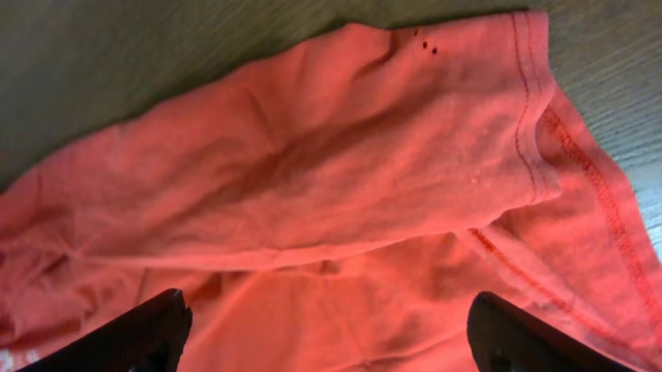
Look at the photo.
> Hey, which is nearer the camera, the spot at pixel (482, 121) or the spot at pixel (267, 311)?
The spot at pixel (482, 121).
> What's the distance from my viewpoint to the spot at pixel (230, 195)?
22.9 cm.
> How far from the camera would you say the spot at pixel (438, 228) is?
19.7 cm.
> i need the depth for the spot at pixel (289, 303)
24.1 cm.
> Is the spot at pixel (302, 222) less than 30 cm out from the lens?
Yes.
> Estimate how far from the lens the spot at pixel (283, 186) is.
21.7 cm.
